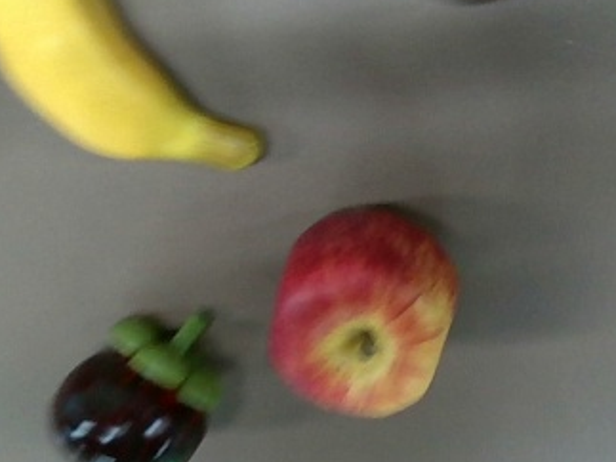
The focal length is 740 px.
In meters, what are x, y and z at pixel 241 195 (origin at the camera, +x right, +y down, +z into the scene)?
(-0.026, -0.014, 0.300)

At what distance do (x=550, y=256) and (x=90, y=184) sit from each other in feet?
0.617

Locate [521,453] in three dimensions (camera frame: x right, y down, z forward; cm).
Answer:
(10.2, 10.6, 34.2)

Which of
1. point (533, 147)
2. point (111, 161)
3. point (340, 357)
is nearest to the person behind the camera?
point (340, 357)

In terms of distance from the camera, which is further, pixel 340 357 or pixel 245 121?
pixel 245 121

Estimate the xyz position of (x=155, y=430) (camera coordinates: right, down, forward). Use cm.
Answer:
(-5.9, 7.9, 29.9)

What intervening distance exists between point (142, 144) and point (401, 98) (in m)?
0.095

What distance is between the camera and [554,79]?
0.264 metres

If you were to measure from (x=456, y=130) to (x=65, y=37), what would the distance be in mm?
139

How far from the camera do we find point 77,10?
0.814 ft

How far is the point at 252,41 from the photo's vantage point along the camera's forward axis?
27.2 cm

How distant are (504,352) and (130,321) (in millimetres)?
162

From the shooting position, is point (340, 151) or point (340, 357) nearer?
point (340, 357)

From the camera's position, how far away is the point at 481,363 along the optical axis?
0.323 m

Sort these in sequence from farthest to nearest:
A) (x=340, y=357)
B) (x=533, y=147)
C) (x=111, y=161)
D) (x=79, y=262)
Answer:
1. (x=79, y=262)
2. (x=111, y=161)
3. (x=533, y=147)
4. (x=340, y=357)

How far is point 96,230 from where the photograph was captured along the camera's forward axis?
0.316 meters

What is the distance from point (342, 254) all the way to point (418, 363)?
0.151 ft

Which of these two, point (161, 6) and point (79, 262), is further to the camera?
point (79, 262)

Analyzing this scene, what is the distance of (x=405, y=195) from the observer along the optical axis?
0.291m

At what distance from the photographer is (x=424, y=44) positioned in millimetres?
264

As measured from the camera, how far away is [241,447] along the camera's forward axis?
0.361 metres

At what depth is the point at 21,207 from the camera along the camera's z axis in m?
0.315

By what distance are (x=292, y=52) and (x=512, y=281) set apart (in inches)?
5.05
